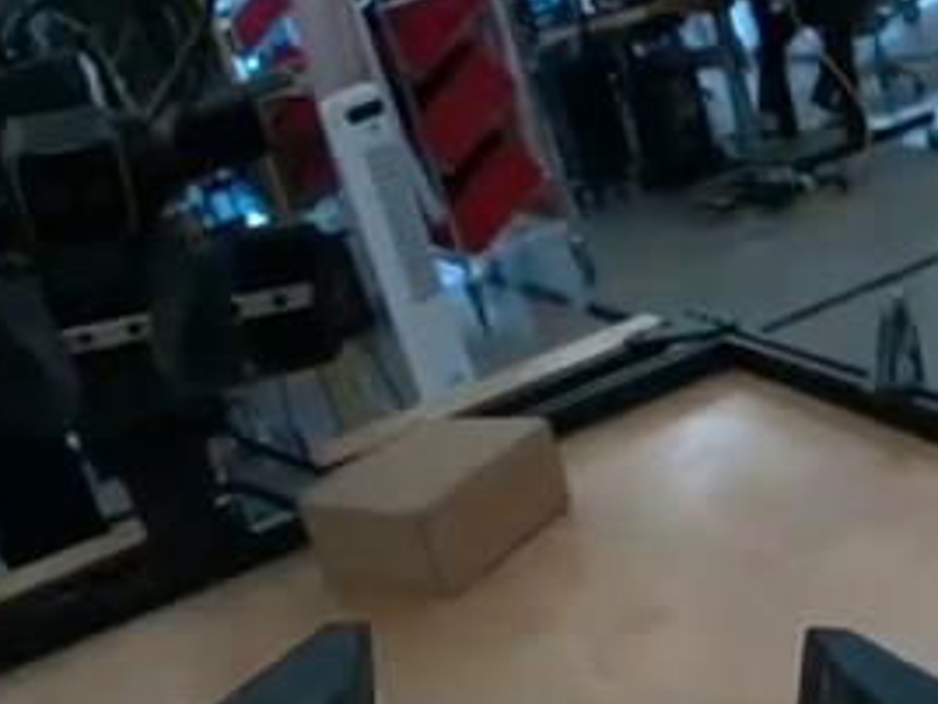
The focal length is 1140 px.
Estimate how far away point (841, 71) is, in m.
4.349
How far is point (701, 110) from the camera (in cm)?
452.5
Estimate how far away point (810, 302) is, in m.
3.140
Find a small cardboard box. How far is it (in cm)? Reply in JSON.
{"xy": [428, 509], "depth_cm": 56.3}
